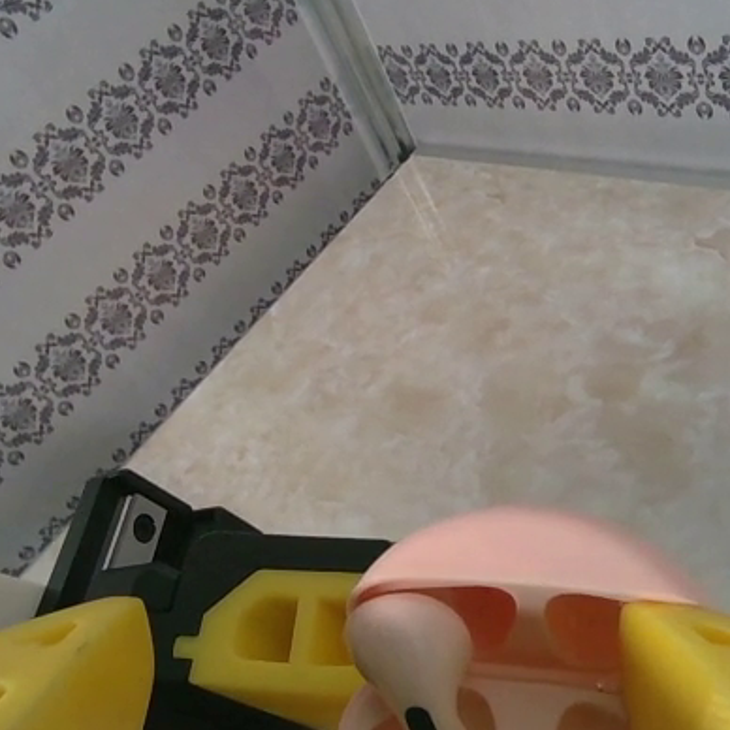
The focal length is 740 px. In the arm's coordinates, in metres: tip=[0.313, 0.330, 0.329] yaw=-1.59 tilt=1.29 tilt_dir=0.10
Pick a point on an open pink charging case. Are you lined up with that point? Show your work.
Open pink charging case: pixel (535, 563)
Going straight down, the gripper lands at: (389, 633)
Offset right in the picture ≈ 0.020 m
Offset up in the picture ≈ 0.003 m
Picture right, in the arm's axes = (cos(yaw), sin(yaw)) = (cos(-1.59), sin(-1.59)) = (-0.019, -1.000)
Picture up, in the arm's axes = (-sin(yaw), cos(yaw)) = (1.000, -0.019)
Move = offset right · picture right + offset up · picture up = 0.020 · (-0.019, -1.000) + 0.003 · (1.000, -0.019) = (0.003, -0.020) m
Target = tip + move = (0.313, 0.330) + (0.003, -0.020) = (0.316, 0.310) m
Length of the move = √(0.003² + (-0.020)²) = 0.02022 m
Lined up (within 0.02 m)? 0.02022 ≥ 0.02, so no
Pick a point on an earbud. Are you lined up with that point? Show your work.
Earbud: pixel (403, 676)
Going straight down, the gripper lands at: (389, 633)
Offset right in the picture ≈ 0.003 m
Offset up in the picture ≈ -0.007 m
Picture right, in the arm's axes = (cos(yaw), sin(yaw)) = (cos(-1.59), sin(-1.59)) = (-0.019, -1.000)
Picture up, in the arm's axes = (-sin(yaw), cos(yaw)) = (1.000, -0.019)
Move = offset right · picture right + offset up · picture up = 0.003 · (-0.019, -1.000) + (-0.007) · (1.000, -0.019) = (-0.007, -0.003) m
Target = tip + move = (0.313, 0.330) + (-0.007, -0.003) = (0.306, 0.327) m
Length of the move = √((-0.007)² + (-0.003)²) = 0.008 m
Lined up (within 0.02 m)? 0.008 < 0.02, so yes
